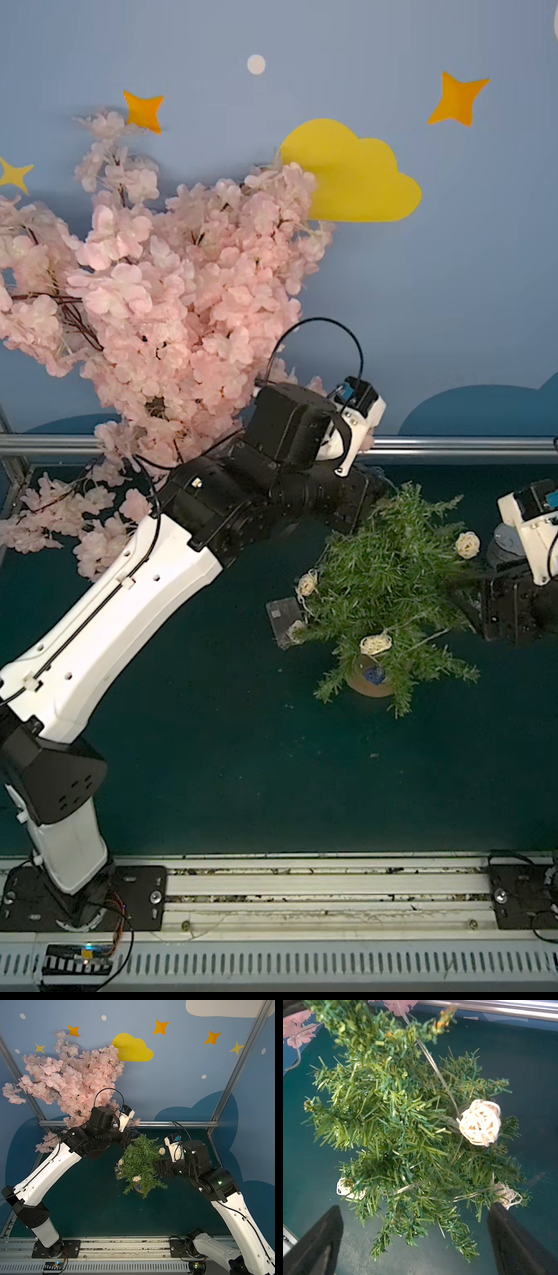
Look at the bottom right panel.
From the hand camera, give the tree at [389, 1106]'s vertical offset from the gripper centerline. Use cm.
Up 2.5 cm.
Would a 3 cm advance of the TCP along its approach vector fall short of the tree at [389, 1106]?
Yes.
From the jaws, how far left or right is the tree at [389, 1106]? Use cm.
Left 1.8 cm.
